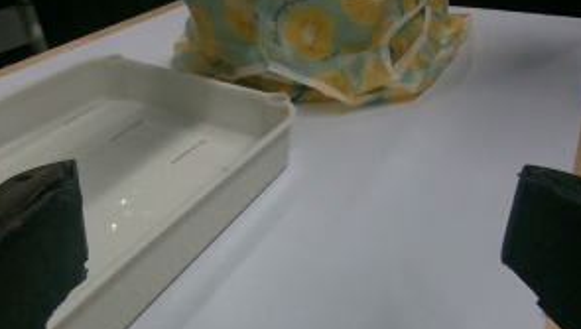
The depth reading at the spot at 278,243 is 9.1 inches.
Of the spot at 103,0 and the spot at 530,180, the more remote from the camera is the spot at 103,0.
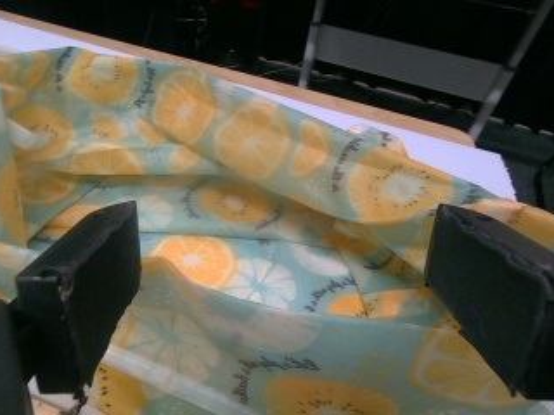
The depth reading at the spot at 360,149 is 7.7 inches.
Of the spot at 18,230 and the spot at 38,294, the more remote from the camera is the spot at 18,230.
